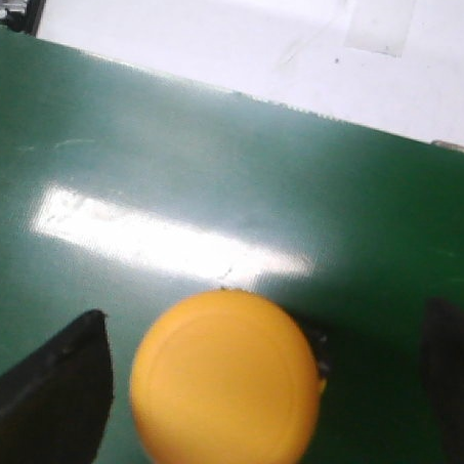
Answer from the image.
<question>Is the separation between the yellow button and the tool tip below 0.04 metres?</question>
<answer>Yes</answer>
